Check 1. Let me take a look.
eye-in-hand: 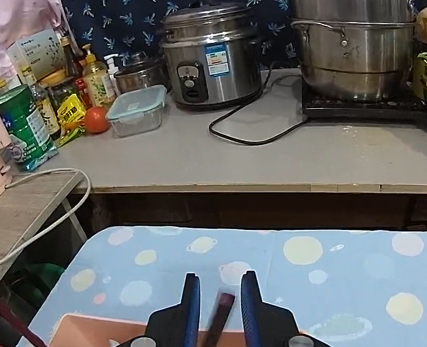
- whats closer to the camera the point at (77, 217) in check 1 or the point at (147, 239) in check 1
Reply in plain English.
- I'd say the point at (147, 239) in check 1.
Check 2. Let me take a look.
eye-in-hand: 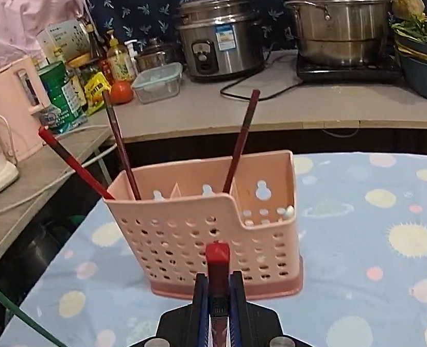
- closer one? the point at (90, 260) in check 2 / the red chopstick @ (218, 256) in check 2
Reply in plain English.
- Should be the red chopstick @ (218, 256) in check 2.
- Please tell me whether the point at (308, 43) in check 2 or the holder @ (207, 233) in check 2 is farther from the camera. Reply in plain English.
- Farther: the point at (308, 43) in check 2
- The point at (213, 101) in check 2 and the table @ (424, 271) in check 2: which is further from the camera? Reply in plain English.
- the point at (213, 101) in check 2
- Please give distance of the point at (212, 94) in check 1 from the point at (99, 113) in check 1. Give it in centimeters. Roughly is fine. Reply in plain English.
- Roughly 31 cm.
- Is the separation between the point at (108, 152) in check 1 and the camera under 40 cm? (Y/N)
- N.
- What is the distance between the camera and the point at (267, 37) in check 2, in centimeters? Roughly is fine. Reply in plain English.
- 112 cm, roughly.
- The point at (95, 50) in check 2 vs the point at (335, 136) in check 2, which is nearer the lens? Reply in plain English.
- The point at (335, 136) in check 2.
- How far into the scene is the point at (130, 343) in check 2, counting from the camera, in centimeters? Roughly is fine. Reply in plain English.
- Roughly 32 cm.
